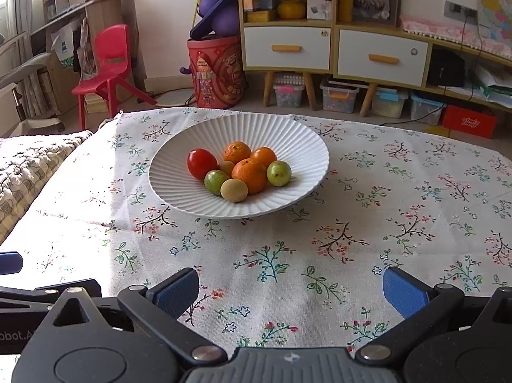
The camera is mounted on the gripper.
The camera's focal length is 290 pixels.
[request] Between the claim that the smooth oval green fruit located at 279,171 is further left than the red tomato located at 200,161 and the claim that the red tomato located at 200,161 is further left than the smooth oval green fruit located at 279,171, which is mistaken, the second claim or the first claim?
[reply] the first claim
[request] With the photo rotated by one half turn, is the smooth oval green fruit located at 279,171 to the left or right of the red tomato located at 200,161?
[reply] left
